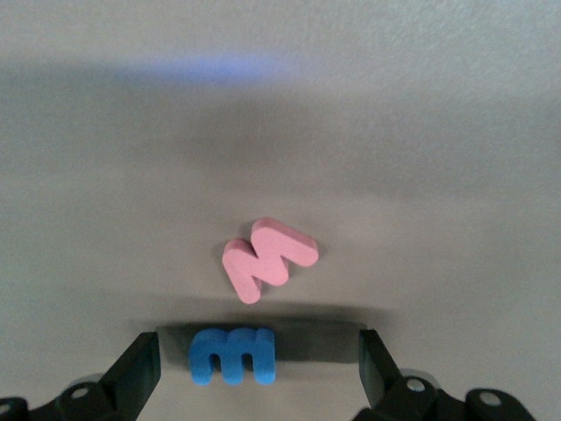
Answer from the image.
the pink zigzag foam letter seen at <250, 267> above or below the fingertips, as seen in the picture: above
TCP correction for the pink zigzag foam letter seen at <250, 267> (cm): left: 0.1, then up: 4.4
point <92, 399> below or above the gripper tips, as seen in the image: below
